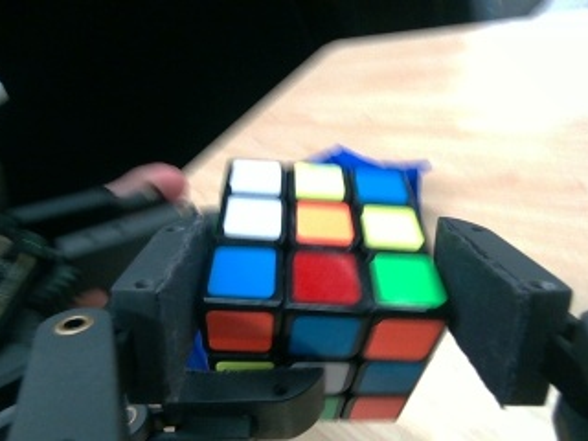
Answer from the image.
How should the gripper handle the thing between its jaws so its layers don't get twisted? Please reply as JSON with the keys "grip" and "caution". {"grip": "Hold it evenly on two opposite sides with gentle, steady pressure", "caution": "Avoid pushing on one corner or a single layer, since the layers can turn"}
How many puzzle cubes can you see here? There is one puzzle cube.
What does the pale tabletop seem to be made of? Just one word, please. Wood
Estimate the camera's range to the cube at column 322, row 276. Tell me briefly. Roughly 10.1cm from the viewpoint.
